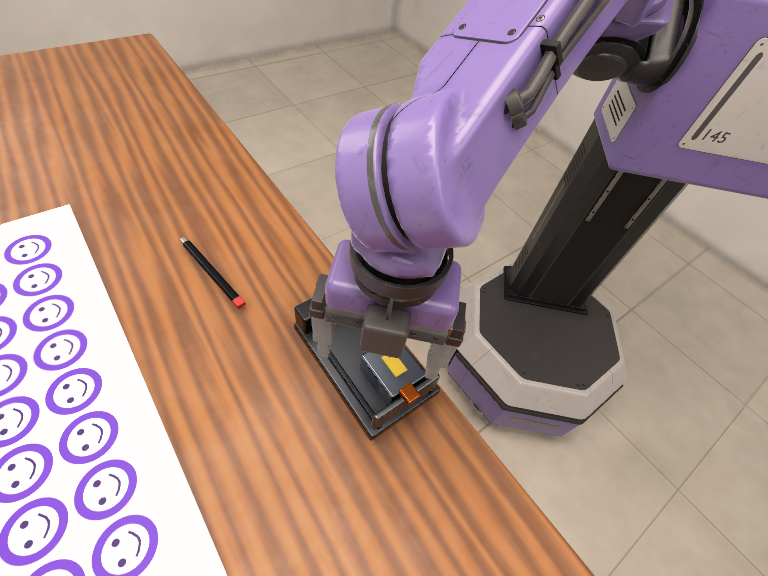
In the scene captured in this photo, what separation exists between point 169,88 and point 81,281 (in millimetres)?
482

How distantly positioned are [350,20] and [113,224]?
2.603m

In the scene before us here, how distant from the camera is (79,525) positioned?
371mm

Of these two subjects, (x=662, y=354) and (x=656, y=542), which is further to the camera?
(x=662, y=354)

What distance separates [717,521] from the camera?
1.143 meters

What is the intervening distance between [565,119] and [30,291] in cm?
229.5

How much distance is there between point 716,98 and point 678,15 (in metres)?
0.116

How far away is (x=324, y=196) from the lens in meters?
1.764

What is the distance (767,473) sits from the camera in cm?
124.1

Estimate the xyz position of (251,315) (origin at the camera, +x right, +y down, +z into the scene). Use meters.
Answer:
(-0.169, 0.035, 0.524)

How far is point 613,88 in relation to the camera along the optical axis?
0.670 meters

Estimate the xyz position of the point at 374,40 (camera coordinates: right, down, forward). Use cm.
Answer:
(-6.3, -163.9, 272.5)

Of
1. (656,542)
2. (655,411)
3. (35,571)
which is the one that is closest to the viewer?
(35,571)

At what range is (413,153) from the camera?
0.608ft

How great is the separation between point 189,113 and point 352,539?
757 mm

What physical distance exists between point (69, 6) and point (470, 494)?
2477mm

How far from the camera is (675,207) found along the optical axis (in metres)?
1.877

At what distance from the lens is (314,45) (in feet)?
8.497

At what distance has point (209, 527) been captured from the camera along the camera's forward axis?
1.259 feet

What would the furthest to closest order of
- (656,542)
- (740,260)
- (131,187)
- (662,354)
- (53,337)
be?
(740,260), (662,354), (656,542), (131,187), (53,337)

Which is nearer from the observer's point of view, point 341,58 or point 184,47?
point 184,47

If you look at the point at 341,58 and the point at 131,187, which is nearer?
the point at 131,187

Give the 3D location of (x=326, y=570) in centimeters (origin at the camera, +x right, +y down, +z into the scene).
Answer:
(-5.2, 25.7, 37.4)
